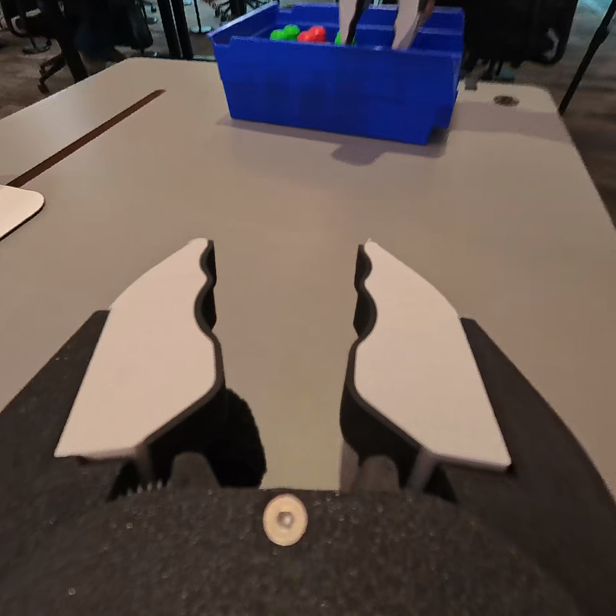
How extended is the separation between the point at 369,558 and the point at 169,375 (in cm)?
4.7

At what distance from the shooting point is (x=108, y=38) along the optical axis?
233.0 centimetres

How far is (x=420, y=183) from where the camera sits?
0.373 m

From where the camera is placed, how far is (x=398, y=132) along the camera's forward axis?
0.420 m

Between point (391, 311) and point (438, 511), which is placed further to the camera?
point (391, 311)

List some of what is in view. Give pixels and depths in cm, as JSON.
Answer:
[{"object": "bare worktop", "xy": [324, 184], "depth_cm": 37.0}]

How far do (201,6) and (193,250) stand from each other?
19.246 feet

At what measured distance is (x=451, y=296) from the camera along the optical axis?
0.276 meters

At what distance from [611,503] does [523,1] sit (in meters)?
2.110

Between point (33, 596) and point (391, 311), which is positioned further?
point (391, 311)

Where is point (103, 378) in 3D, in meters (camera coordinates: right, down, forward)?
(-0.041, 0.013, 0.073)

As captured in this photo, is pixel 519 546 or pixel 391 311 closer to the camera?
pixel 519 546

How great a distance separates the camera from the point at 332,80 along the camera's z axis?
1.279ft

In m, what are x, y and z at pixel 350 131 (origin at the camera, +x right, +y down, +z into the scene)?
(0.052, -0.226, 0.438)

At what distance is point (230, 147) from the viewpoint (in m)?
0.422

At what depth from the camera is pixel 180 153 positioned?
1.350 feet

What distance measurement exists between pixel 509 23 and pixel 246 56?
1.786 meters

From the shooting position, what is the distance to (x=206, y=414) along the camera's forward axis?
0.233ft
